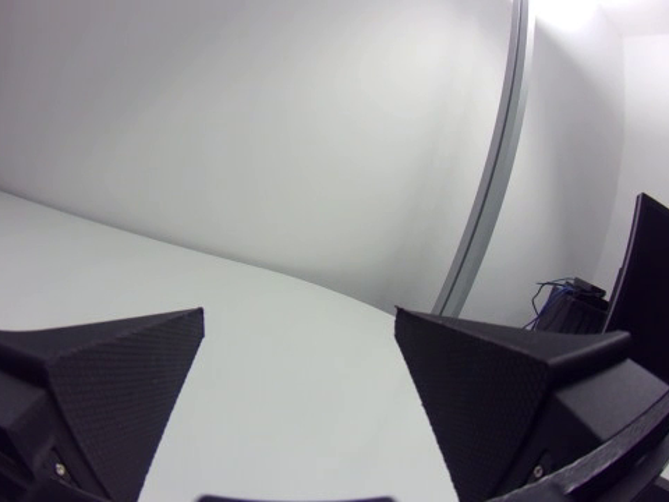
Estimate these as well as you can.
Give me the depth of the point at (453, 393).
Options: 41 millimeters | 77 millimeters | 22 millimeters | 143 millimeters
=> 77 millimeters
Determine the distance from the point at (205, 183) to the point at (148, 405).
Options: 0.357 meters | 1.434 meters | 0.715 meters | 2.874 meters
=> 0.715 meters
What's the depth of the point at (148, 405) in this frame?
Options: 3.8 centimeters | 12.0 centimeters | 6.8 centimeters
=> 6.8 centimeters
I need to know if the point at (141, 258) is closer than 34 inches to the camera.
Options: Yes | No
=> Yes
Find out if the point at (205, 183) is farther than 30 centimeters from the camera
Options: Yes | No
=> Yes
